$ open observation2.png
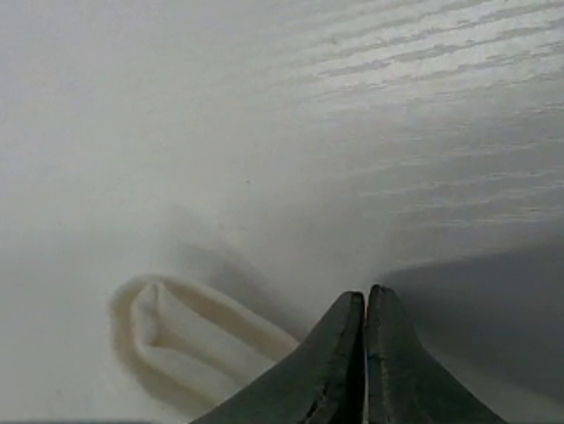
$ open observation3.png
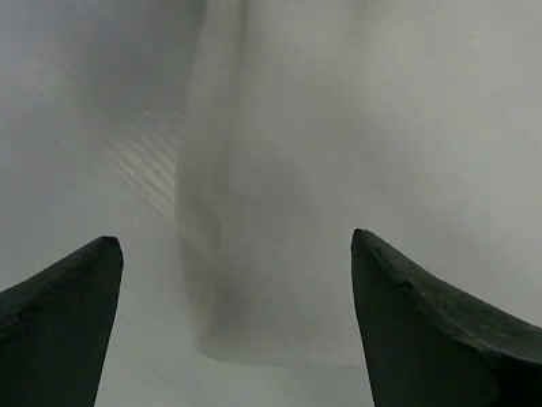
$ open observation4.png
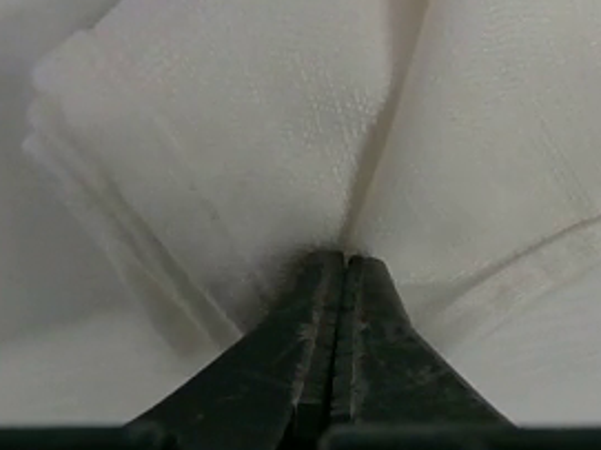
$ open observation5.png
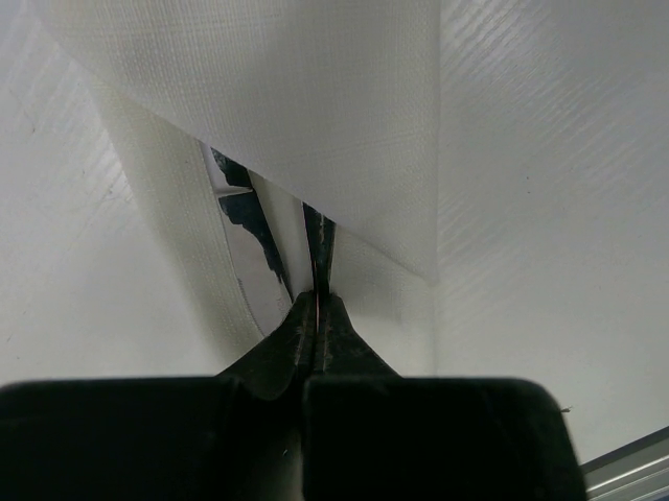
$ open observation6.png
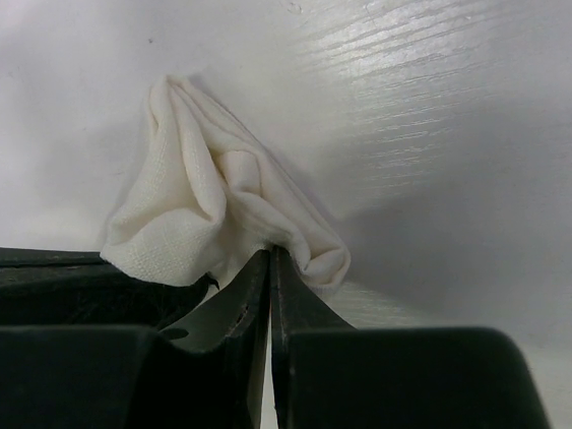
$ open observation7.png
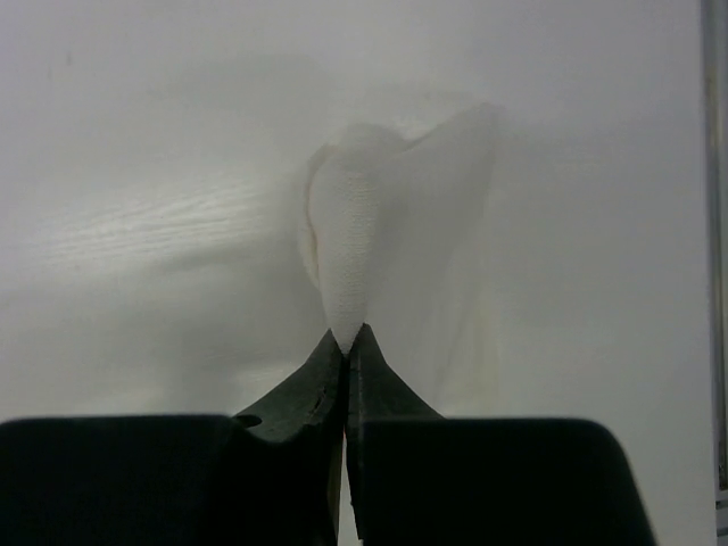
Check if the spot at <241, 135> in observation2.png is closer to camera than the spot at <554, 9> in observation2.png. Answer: no
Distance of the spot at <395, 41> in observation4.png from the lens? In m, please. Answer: Roughly 0.139m.
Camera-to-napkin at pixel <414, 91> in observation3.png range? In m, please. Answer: 0.200m, roughly.
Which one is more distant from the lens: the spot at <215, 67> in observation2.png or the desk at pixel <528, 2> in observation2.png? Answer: The spot at <215, 67> in observation2.png is more distant.
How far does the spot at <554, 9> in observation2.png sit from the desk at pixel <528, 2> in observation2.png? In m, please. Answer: 0.005m or so.
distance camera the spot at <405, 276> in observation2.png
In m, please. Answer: The depth is 0.147m.
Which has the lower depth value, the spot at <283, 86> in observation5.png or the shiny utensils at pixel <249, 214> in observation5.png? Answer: The nearer one is the spot at <283, 86> in observation5.png.
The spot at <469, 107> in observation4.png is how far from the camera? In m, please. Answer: 0.148m from the camera.
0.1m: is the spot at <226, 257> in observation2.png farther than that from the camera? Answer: yes
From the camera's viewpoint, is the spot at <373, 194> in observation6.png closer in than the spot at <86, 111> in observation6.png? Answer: yes
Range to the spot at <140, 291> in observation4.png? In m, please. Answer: Depth: 0.151m.
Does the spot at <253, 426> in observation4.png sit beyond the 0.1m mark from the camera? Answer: no
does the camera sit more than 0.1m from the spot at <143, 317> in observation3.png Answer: yes
